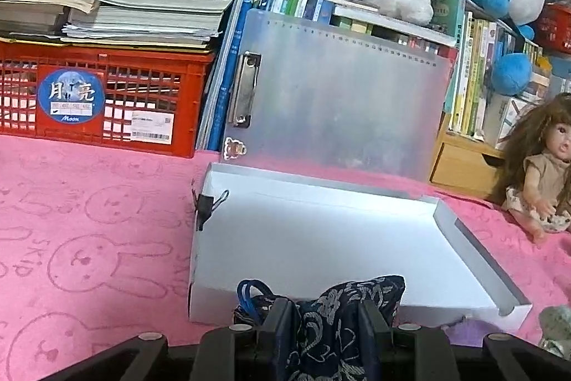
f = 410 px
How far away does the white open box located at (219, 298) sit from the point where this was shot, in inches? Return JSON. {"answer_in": 10.7}
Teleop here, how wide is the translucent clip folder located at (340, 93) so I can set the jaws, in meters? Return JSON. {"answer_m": 0.204}
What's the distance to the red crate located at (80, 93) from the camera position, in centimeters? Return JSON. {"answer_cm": 48.0}
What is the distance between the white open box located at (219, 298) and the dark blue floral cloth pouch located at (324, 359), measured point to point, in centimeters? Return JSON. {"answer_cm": 15.2}
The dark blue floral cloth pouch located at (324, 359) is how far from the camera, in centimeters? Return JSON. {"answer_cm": 14.0}
